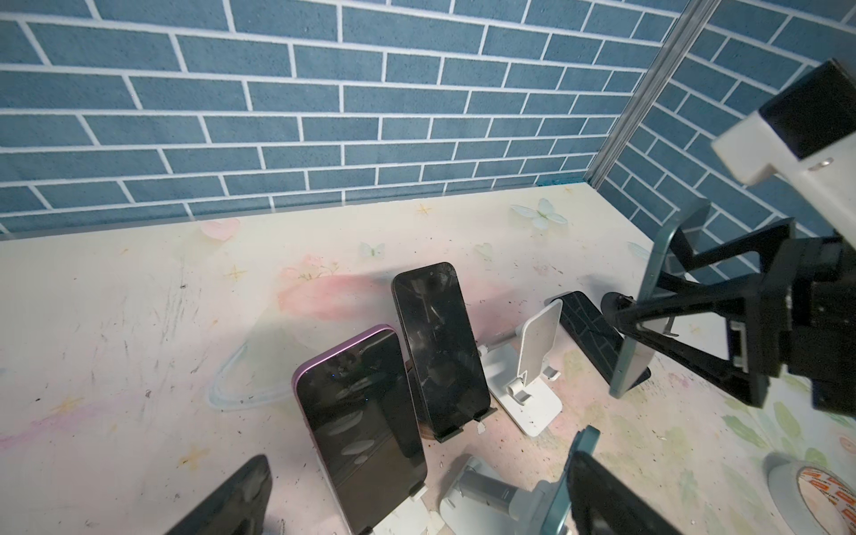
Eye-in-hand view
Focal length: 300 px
If the goal is to move the gripper toward the black phone at (450, 391), is the correct sideways direction left or right?
Right
What displacement of the purple-edged phone at (352, 388), in camera-frame left/right, up/down and forward/back, would make it coincide with the black phone at (450, 391)? In metres, please. Round it.
Right by 0.07 m / down by 0.03 m / forward by 0.10 m
The purple-edged phone at (352, 388) is fixed in place. Closer to the camera or farther from it: which way does the white stand at (521, 393) have to go to reach it?
Closer
